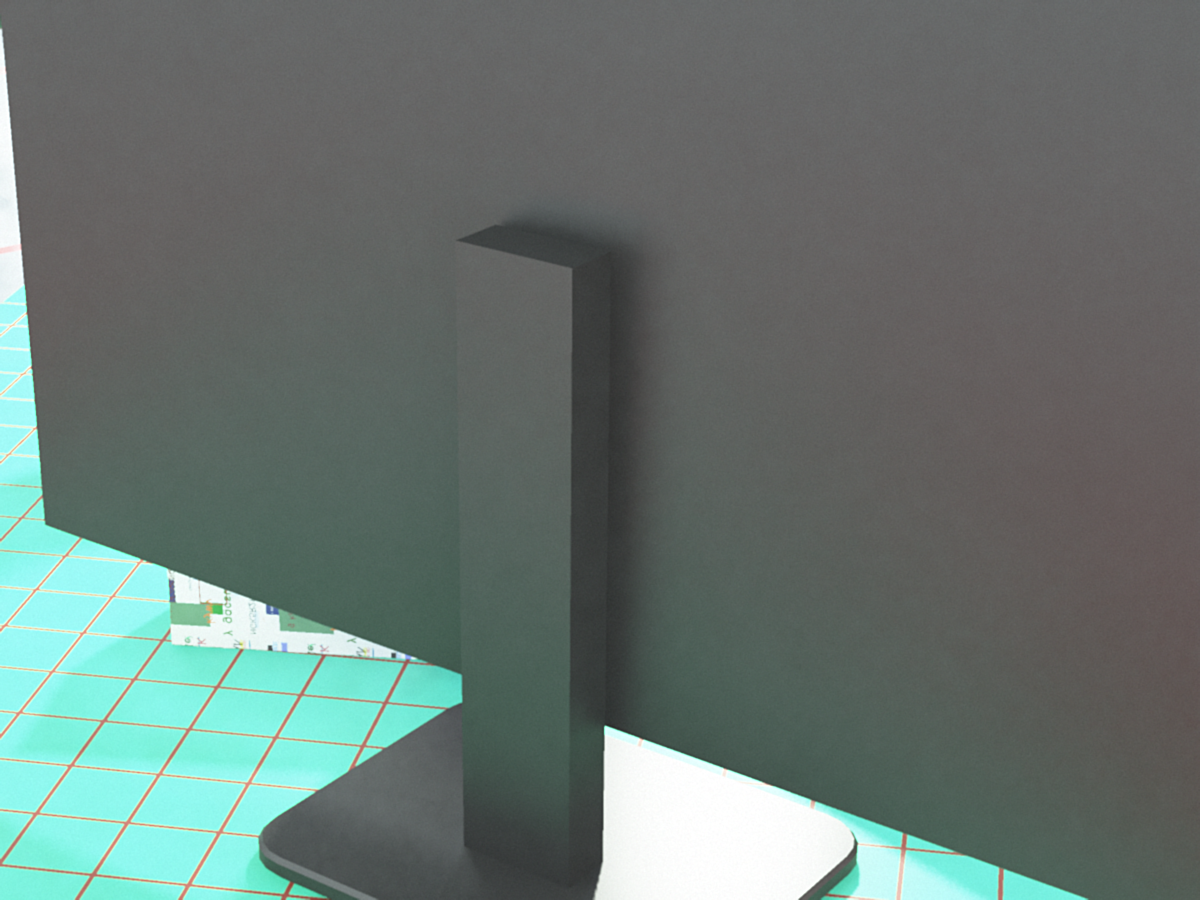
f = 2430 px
Input: In three-dimensional space, how far apart are point (652, 835) and point (833, 662)?
A. 76mm
B. 163mm
C. 350mm
Output: B
Input: How far would I have to move to get from point (341, 891) to point (252, 146) in a straight line?
A. 311mm
B. 538mm
Output: A
Input: Compute the depth of point (652, 835) in camera coordinates.
A. 1042mm
B. 1513mm
C. 717mm
D. 2198mm
Output: A
Input: Find out if point (833, 662) is farther than 700mm from the camera
A. No
B. Yes
Output: B
Input: In this picture, how far from the camera is point (252, 146)?
A. 584mm
B. 1753mm
C. 1011mm
Output: C
Input: Tell me how far it is between point (916, 689) and point (873, 182).
A. 74mm
B. 192mm
C. 310mm
D. 119mm
Output: B
